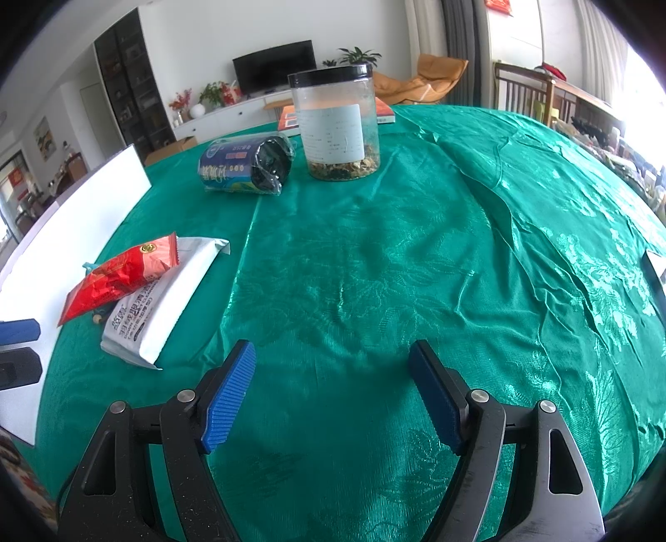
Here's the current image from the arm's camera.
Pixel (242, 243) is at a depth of 208 mm.
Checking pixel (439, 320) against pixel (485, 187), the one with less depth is pixel (439, 320).
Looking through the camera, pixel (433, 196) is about 213 mm away.
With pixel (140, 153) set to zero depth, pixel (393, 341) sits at -2291 mm.
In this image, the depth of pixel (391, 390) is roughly 111 mm.
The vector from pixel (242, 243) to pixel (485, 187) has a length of 229 mm.
